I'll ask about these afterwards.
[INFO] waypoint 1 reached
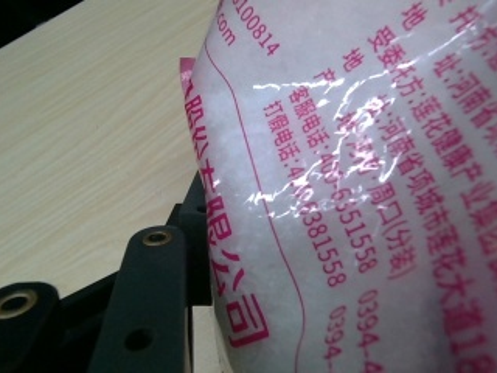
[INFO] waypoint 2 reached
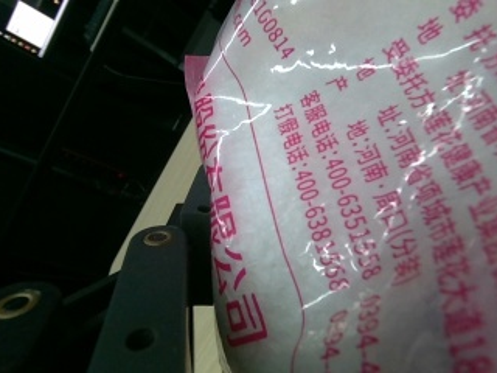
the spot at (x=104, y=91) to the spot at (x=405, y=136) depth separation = 1.53 m
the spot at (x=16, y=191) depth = 1.41 m
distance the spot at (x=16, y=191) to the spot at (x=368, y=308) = 1.66 m
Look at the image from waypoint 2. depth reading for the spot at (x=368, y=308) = 0.06 m
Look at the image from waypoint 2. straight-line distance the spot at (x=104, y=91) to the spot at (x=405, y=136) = 1.74 m
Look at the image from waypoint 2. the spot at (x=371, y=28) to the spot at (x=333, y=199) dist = 0.04 m
